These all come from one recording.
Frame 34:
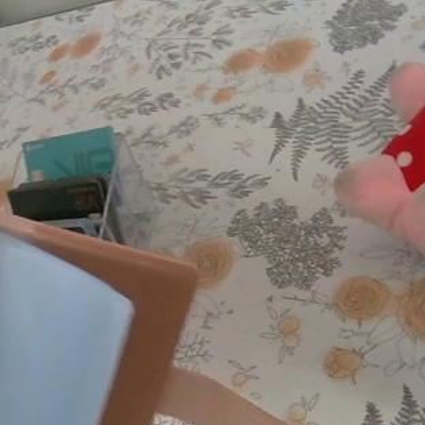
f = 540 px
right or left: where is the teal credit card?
Left
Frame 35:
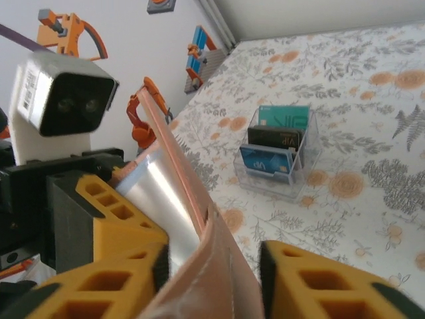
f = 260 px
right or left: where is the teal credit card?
Right
